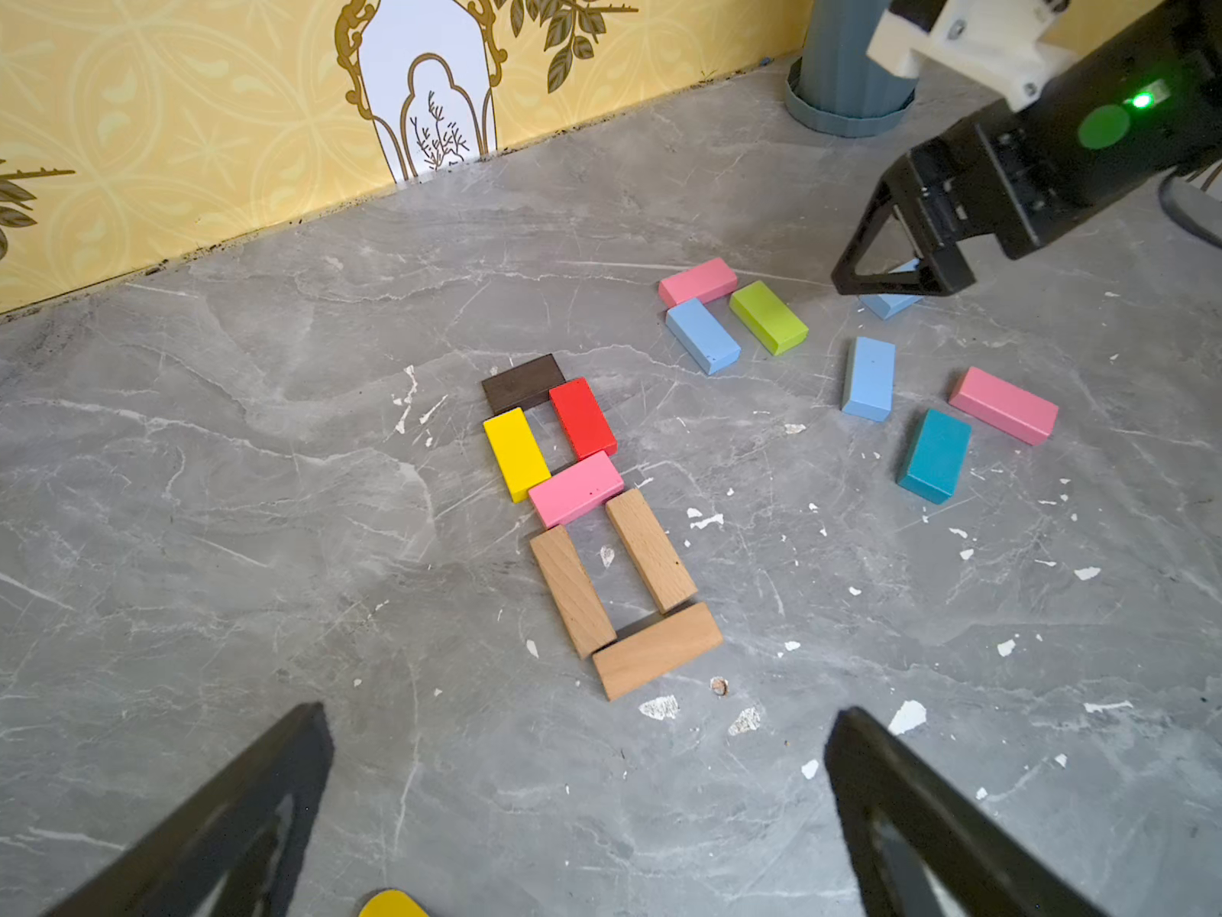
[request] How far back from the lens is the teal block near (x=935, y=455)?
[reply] Around 0.345 metres
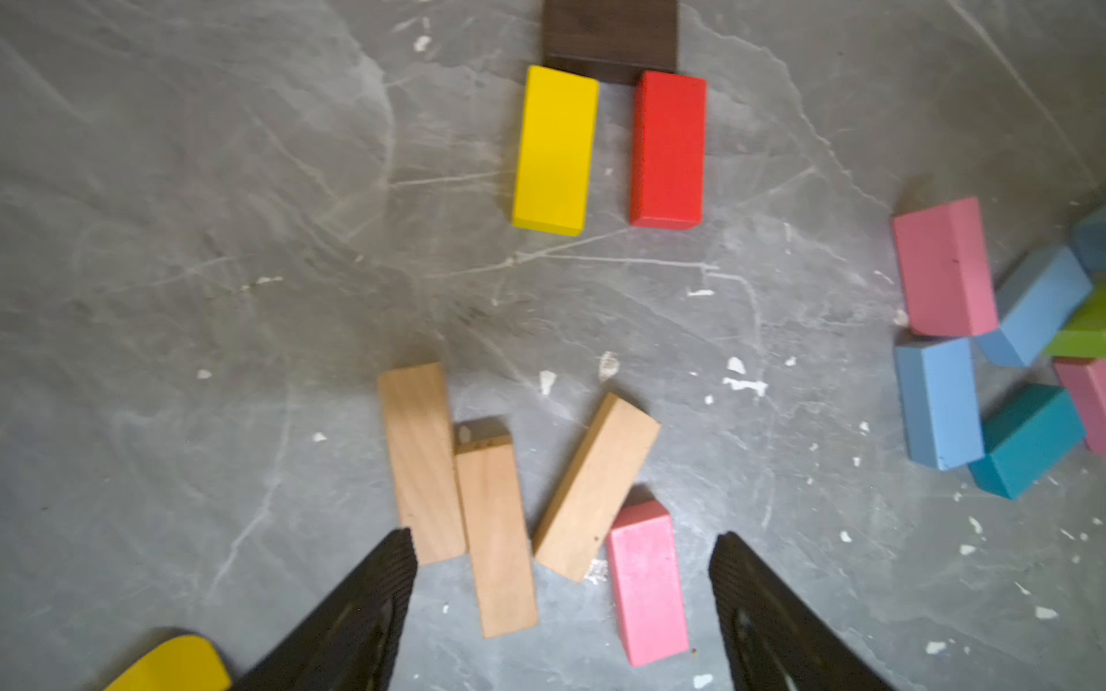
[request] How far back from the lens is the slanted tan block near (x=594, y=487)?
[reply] Around 0.170 metres
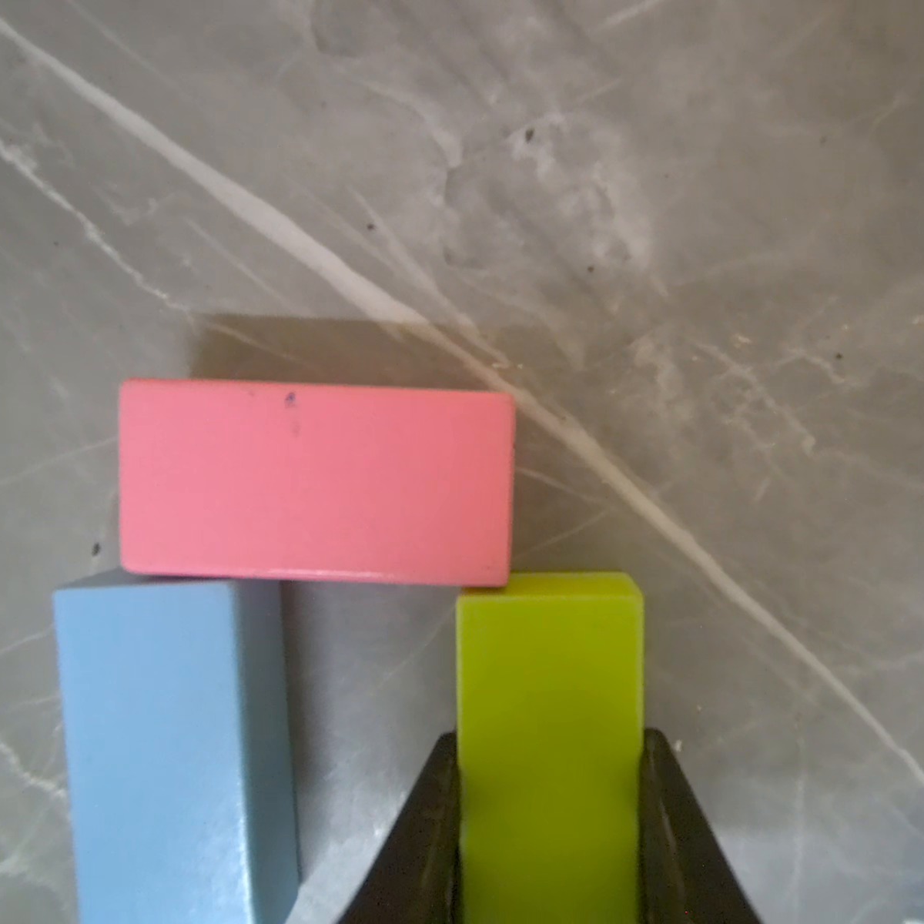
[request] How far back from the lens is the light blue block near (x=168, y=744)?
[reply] Around 0.083 metres
